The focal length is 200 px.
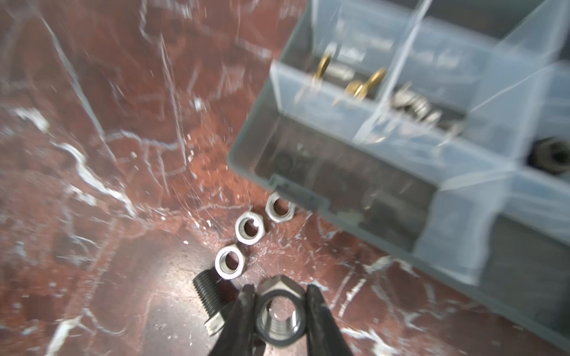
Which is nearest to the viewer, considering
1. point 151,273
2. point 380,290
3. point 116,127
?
point 380,290

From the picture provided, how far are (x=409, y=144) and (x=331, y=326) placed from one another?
11.6 cm

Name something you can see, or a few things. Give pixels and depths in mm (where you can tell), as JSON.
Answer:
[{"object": "grey organiser case", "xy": [246, 148]}, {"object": "shiny hex nut", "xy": [278, 311], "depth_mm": 75}, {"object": "dark screw", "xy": [207, 295], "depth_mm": 152}]

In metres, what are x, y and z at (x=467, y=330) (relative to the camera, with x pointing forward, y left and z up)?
(0.145, -0.138, -0.103)

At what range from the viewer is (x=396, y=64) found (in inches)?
4.94

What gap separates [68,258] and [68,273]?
0.013m

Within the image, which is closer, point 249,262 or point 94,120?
point 249,262

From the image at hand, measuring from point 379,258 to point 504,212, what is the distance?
3.74 inches

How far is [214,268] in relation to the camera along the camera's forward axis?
0.172 m

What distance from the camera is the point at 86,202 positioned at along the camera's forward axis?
0.195m

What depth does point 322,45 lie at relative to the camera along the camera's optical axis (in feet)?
0.597

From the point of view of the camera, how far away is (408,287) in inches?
6.05

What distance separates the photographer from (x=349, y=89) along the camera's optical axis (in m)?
0.171

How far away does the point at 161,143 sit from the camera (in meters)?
0.197

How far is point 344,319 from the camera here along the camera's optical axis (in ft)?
0.507

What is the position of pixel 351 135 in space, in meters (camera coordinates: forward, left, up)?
(0.160, -0.059, 0.033)

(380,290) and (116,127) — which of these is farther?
(116,127)

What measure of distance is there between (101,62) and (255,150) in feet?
0.684
